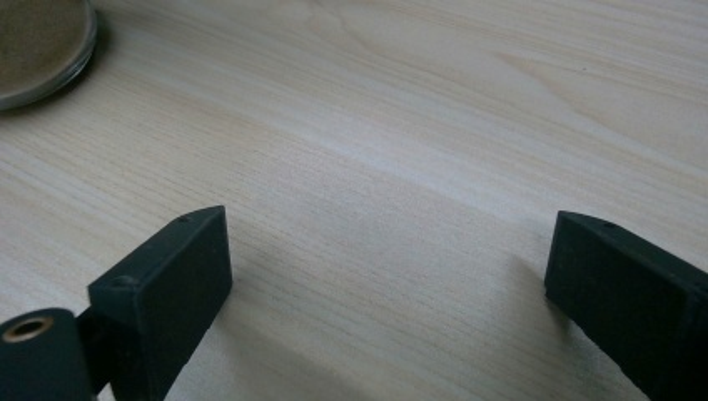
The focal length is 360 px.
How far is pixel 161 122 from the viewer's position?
0.552ft

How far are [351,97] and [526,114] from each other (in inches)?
3.23

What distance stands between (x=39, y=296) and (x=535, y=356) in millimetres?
173

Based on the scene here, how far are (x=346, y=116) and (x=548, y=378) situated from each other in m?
0.128

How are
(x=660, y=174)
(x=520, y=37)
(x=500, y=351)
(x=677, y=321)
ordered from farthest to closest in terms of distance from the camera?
(x=520, y=37)
(x=660, y=174)
(x=500, y=351)
(x=677, y=321)

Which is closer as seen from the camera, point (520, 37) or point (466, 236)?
point (466, 236)

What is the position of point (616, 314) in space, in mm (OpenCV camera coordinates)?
(55, 24, 75)

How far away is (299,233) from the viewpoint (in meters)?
0.141

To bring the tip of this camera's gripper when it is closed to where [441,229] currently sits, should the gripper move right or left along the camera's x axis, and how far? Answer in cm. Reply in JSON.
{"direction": "right", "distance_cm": 2.5}

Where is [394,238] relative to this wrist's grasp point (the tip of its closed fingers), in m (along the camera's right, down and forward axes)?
(0.007, 0.008, 0.027)

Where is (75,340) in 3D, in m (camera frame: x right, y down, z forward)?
(-0.040, 0.020, 0.052)

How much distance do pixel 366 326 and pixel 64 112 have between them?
172 mm

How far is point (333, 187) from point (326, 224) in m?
0.017

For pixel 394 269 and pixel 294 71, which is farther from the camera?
pixel 294 71

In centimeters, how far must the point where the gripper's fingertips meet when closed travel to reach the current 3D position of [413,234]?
3.1

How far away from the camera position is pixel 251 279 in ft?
0.433

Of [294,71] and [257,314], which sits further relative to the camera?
[294,71]

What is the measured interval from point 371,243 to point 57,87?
16.6 cm

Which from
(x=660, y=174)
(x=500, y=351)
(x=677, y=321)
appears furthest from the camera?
(x=660, y=174)

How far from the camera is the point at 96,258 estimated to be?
137 mm

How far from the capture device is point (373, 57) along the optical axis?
0.614ft

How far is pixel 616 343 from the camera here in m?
0.075

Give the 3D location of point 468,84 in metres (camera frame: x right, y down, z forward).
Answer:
(0.056, -0.057, 0.177)

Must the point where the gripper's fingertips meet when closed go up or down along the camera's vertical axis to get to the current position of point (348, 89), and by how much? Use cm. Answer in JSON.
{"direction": "up", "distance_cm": 6.0}

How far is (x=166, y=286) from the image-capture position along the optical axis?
0.213 feet

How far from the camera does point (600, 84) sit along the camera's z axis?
177 millimetres

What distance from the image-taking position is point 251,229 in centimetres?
14.1
